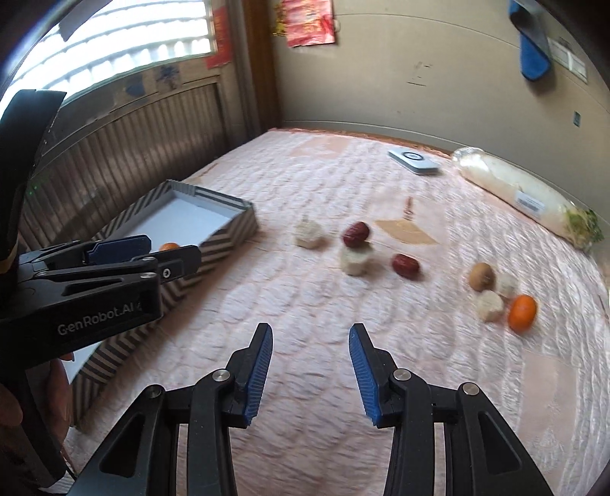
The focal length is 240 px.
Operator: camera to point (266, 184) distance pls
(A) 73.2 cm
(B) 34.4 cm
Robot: (B) 34.4 cm
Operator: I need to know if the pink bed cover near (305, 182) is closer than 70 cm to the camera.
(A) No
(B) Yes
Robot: (B) Yes
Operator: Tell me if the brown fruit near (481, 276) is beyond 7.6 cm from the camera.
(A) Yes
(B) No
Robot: (A) Yes
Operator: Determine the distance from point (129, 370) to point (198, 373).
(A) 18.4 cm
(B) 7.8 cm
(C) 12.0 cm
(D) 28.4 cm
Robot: (B) 7.8 cm
